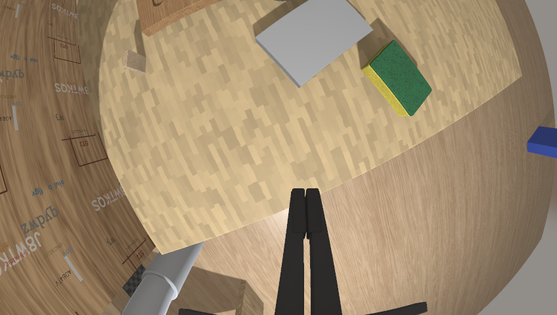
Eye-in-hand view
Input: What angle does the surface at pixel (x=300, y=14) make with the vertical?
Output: 90°
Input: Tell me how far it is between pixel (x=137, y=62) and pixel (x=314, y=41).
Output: 10.9 inches
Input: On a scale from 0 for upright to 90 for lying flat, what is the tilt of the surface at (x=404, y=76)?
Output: 90°
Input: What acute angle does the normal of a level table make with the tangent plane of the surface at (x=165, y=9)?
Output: 90°
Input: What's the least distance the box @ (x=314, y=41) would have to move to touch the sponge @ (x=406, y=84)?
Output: 1.2 inches
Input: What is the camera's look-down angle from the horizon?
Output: 80°
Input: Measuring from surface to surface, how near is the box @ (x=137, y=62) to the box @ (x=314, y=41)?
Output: 7.5 inches
